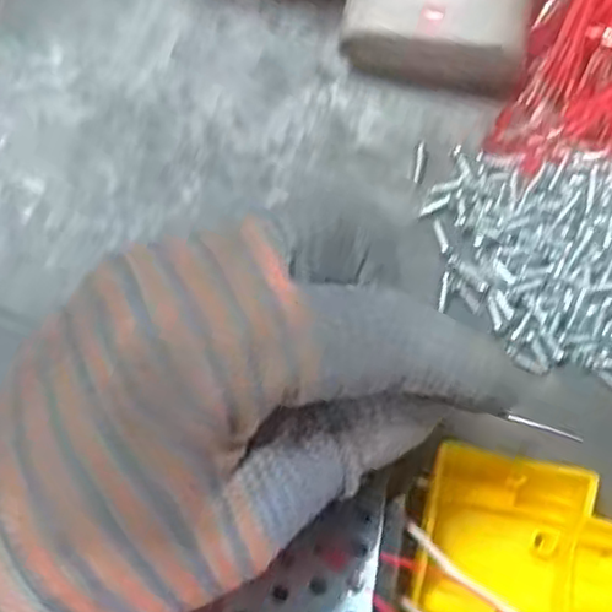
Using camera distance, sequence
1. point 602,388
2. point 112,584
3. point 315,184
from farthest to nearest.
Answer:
point 315,184
point 602,388
point 112,584

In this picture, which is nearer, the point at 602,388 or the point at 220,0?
the point at 602,388

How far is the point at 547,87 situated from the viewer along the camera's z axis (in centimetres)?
28.4

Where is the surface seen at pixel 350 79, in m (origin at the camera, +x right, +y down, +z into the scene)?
(0.017, -0.081, 0.300)

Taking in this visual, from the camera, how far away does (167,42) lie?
0.31 m

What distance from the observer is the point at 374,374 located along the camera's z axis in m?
0.16

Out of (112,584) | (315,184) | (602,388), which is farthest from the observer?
(315,184)

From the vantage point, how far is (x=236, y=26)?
0.31 metres

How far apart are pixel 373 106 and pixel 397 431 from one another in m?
0.15

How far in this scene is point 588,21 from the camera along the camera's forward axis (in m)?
0.28

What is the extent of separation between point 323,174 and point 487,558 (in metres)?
0.14

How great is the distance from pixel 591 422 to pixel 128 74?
0.20 m

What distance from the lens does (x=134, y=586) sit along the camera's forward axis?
0.16 metres

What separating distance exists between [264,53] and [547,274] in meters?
0.13

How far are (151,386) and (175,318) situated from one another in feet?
0.04

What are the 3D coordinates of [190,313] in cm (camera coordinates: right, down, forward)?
(-2.1, 0.2, 15.3)

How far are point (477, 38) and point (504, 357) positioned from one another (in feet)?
0.35

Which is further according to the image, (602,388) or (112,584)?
(602,388)

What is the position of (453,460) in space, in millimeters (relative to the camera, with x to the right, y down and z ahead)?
(45, 47, 240)

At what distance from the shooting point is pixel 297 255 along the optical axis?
17.3cm

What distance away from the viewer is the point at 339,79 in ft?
0.98

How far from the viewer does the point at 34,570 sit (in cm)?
15.5
